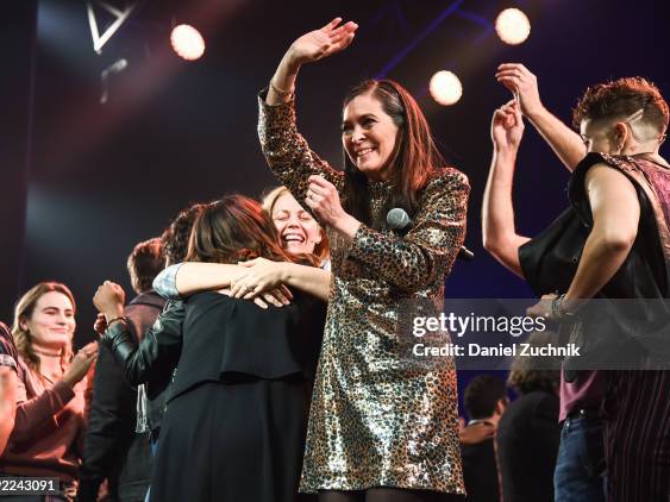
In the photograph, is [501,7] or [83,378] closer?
[83,378]

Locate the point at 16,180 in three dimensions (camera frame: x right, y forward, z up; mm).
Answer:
(-2226, 6472, 494)

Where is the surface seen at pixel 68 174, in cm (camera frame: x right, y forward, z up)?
(-213, 742, 61)

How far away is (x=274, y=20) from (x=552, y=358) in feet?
15.6

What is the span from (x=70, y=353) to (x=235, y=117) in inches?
147

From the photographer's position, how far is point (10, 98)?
6484 mm

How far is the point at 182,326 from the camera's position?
272 cm

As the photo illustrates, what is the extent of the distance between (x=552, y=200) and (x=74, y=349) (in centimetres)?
398

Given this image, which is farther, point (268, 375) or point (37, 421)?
point (37, 421)

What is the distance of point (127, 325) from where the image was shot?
331cm

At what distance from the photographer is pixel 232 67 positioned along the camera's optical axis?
7.57 m

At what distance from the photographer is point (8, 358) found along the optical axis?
352 centimetres

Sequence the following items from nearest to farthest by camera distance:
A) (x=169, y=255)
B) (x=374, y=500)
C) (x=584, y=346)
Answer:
(x=374, y=500), (x=584, y=346), (x=169, y=255)

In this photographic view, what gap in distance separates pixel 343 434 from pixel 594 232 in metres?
0.77

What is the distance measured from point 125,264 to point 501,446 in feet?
14.6

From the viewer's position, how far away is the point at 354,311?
2.24m

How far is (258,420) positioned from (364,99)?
90cm

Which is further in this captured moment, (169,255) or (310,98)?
(310,98)

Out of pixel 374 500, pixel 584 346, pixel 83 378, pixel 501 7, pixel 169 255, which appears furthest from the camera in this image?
pixel 501 7

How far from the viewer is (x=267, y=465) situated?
7.90 feet

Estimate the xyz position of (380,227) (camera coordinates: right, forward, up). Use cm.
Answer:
(12, 240, 6)

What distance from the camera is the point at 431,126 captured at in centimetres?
726

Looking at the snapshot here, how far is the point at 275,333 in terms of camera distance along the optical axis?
2525mm
